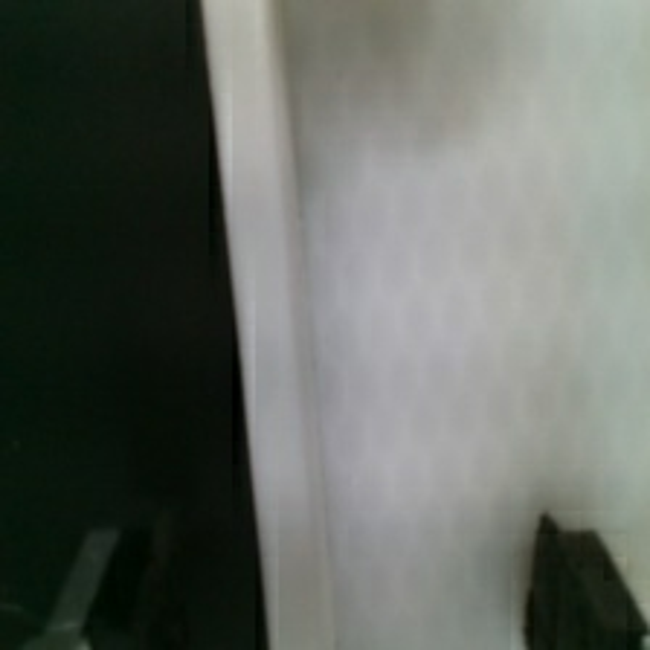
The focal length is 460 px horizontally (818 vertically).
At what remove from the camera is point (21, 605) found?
0.308ft

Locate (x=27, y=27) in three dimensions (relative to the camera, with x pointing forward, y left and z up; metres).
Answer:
(0.080, 0.053, 0.029)

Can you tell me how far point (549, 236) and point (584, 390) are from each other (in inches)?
0.71

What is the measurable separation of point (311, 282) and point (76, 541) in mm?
56

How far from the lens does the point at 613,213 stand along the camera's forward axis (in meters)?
0.080

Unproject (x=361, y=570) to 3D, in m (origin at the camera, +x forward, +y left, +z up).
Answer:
(0.090, -0.006, -0.028)

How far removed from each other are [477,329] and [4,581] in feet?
0.323

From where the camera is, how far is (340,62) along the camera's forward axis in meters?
0.080

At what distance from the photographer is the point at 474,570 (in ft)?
0.298

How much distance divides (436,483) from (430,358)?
0.56 inches

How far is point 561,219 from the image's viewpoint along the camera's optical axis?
0.265ft

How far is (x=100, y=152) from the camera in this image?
83mm

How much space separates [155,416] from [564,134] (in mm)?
79

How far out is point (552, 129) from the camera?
0.079 metres

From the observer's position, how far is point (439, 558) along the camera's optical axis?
91 millimetres

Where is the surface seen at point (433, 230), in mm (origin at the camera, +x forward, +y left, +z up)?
(83, -19, 9)

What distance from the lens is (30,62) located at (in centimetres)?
8.1

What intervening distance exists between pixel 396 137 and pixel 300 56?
18mm
